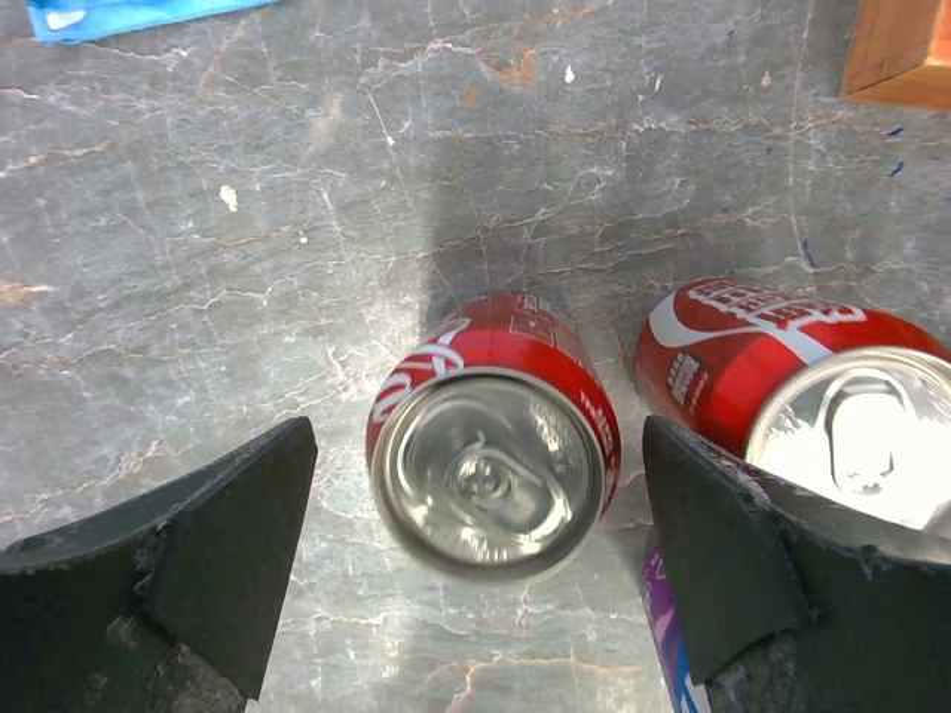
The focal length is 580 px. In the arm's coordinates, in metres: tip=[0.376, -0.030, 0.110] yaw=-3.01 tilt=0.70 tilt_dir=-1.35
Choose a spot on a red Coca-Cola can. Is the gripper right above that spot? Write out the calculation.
Red Coca-Cola can: pixel (494, 438)
Spot straight below the gripper: (475, 430)
Offset right in the image ≈ 0.007 m
Offset up in the image ≈ 0.004 m
Image right, in the arm's axes = (cos(yaw), sin(yaw)) = (cos(-3.01), sin(-3.01)) = (-0.991, -0.131)
Image up, in the arm's axes = (-sin(yaw), cos(yaw)) = (0.131, -0.991)
Move = offset right * image right + offset up * image up = 0.007 * (-0.991, -0.131) + 0.004 * (0.131, -0.991) = (-0.006, -0.005) m
Target = tip + move = (0.376, -0.030) + (-0.006, -0.005) = (0.370, -0.035) m
Length of the move = sqrt((-0.006)^2 + (-0.005)^2) = 0.008 m
Lined up (within 0.02 m)? 0.008 < 0.02, so yes
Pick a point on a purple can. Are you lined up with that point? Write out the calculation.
Purple can: pixel (669, 646)
Spot straight below the gripper: (475, 430)
Offset right in the image ≈ 0.064 m
Offset up in the image ≈ -0.093 m
Image right, in the arm's axes = (cos(yaw), sin(yaw)) = (cos(-3.01), sin(-3.01)) = (-0.991, -0.131)
Image up, in the arm's axes = (-sin(yaw), cos(yaw)) = (0.131, -0.991)
Move = offset right * image right + offset up * image up = 0.064 * (-0.991, -0.131) + (-0.093) * (0.131, -0.991) = (-0.076, 0.084) m
Target = tip + move = (0.376, -0.030) + (-0.076, 0.084) = (0.300, 0.054) m
Length of the move = sqrt((-0.076)^2 + 0.084^2) = 0.113 m
Lined up (within 0.02 m)? 0.113 >= 0.02, so no
